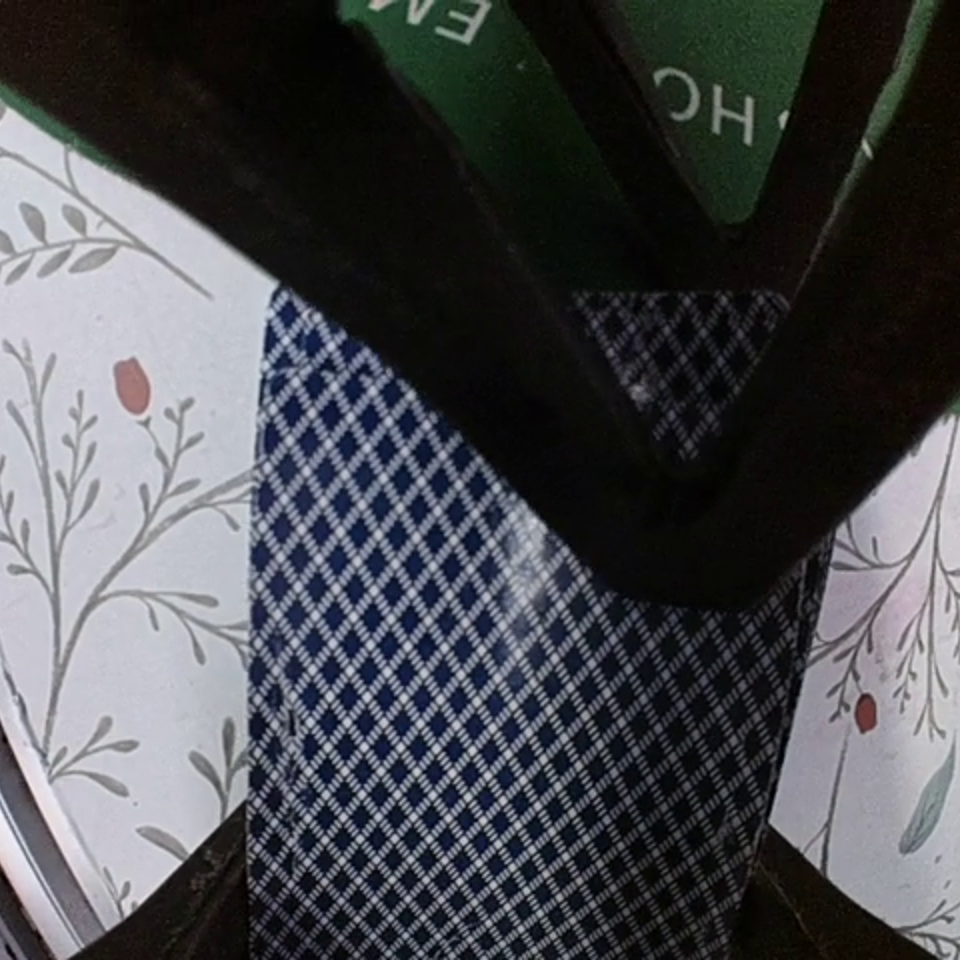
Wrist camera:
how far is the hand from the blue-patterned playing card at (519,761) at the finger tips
0.033 m, roughly.
